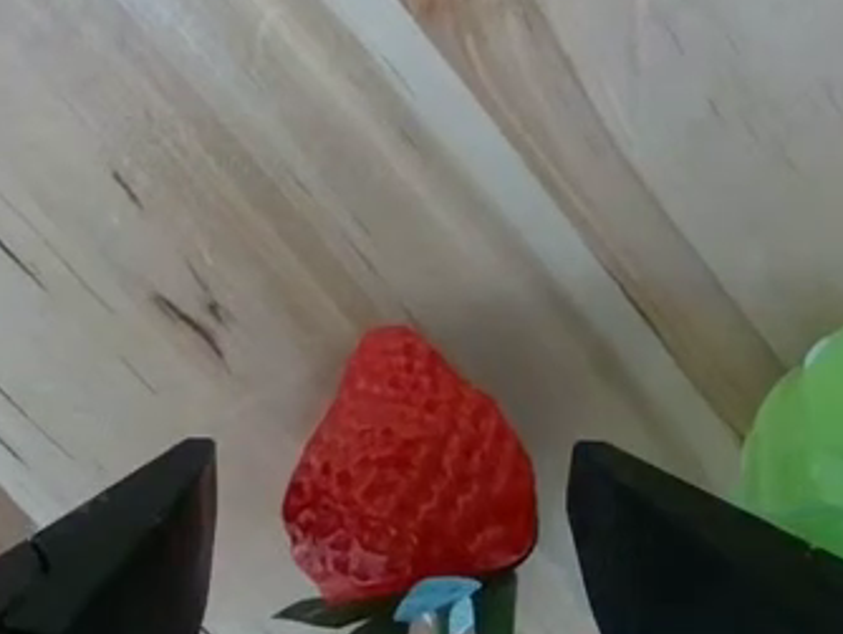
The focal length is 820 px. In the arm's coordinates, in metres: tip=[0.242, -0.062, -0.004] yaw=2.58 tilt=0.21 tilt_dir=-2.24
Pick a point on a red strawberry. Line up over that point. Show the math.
Red strawberry: at (410, 478)
Where the gripper would land: (412, 484)
Gap right in the image ≈ -0.002 m
Gap up in the image ≈ 0.005 m
Image right, in the arm's axes = (cos(yaw), sin(yaw)) = (cos(2.58), sin(2.58)) = (-0.846, 0.533)
Image up, in the arm's axes = (-sin(yaw), cos(yaw)) = (-0.533, -0.846)
Move = gap right × image right + gap up × image up = -0.002 × (-0.846, 0.533) + 0.005 × (-0.533, -0.846) = (-0.001, -0.005) m
Target = tip + move = (0.242, -0.062) + (-0.001, -0.005) = (0.241, -0.067) m
Distance to move = √((-0.001)² + (-0.005)²) = 0.005 m
Lined up already (within 0.02 m)? 0.005 < 0.02, so yes
